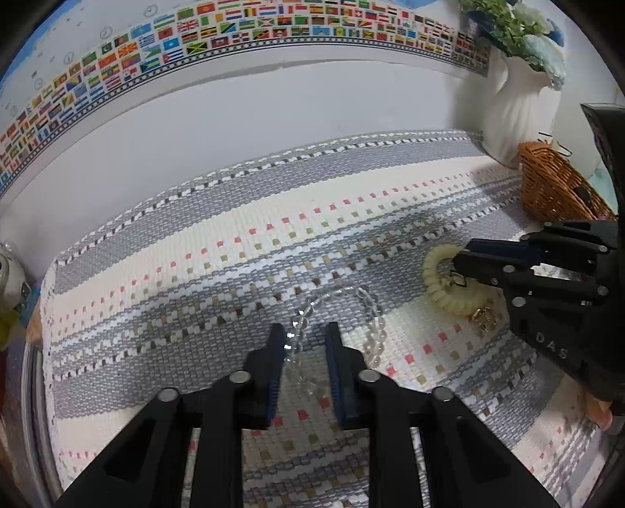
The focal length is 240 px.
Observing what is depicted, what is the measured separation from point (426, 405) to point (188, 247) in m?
0.174

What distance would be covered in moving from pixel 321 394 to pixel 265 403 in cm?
4.6

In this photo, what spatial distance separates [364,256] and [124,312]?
17.7 cm

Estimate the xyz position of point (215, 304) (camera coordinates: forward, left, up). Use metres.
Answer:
(0.141, 0.057, -0.024)

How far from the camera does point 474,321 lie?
123 millimetres

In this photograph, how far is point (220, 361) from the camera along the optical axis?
122 mm

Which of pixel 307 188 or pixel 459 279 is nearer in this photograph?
pixel 459 279

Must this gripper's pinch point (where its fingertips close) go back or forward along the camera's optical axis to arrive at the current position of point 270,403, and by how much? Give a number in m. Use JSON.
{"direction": "back", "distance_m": 0.057}

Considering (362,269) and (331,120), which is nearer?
(362,269)

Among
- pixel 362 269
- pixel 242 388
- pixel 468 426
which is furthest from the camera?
pixel 362 269

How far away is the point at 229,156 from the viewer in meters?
0.212

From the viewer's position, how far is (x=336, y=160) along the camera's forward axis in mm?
215

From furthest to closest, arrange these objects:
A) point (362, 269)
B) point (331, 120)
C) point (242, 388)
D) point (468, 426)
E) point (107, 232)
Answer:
1. point (331, 120)
2. point (107, 232)
3. point (362, 269)
4. point (242, 388)
5. point (468, 426)

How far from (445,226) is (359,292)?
99mm

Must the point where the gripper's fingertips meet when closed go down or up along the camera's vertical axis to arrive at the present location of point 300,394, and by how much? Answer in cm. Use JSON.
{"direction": "down", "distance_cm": 3.0}

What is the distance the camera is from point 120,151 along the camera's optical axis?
154 mm

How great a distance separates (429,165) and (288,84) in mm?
168

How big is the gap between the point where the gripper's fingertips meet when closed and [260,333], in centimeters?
2.6

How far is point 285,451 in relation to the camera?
0.300ft

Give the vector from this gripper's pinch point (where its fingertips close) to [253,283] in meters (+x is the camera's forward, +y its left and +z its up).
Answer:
(0.018, 0.034, 0.024)

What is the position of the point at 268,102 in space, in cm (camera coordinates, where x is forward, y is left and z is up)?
(18.6, 3.7, 15.4)

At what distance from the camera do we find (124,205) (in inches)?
7.30

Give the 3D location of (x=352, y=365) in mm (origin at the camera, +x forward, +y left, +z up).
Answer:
(86, -17, -38)

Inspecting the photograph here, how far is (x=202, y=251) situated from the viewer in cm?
16.2

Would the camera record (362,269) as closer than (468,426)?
No

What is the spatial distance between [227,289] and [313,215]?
83 mm

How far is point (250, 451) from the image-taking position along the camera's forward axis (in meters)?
0.091
